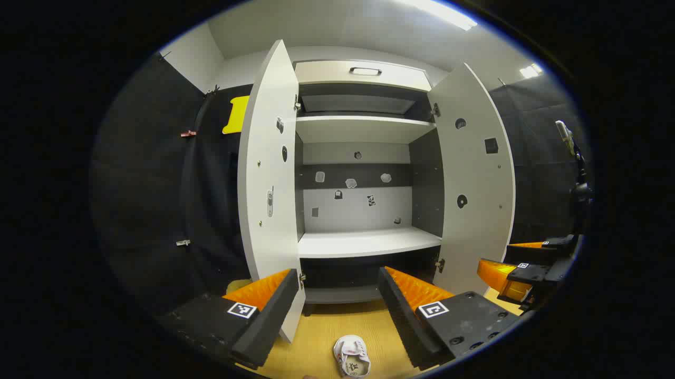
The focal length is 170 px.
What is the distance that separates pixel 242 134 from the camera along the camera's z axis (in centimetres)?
19.7

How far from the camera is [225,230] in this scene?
0.744 metres

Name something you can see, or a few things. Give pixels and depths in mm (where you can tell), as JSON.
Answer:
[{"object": "small white shoe", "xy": [351, 356]}, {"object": "white shoe cabinet", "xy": [364, 242], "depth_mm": 518}, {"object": "handle", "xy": [364, 71], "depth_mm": 472}, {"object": "stand", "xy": [577, 174]}]

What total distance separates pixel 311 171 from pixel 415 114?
0.544 meters

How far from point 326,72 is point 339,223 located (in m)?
0.703

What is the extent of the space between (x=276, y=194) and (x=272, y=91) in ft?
0.776

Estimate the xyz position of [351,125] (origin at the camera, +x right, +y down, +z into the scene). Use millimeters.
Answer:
(47, -254, 532)

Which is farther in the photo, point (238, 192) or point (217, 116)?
point (217, 116)

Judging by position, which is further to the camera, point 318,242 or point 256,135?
point 318,242

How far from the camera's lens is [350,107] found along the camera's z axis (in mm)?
707

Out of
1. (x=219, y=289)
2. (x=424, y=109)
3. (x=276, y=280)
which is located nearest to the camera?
(x=276, y=280)

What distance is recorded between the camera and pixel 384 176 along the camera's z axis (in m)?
0.729

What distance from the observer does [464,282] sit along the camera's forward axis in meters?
0.281

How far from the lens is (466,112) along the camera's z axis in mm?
288

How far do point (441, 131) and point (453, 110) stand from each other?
9.6 cm

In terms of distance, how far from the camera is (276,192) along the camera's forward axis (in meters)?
0.313

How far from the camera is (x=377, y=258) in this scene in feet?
2.295

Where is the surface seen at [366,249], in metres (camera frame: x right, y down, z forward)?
(0.082, 0.189, 0.452)
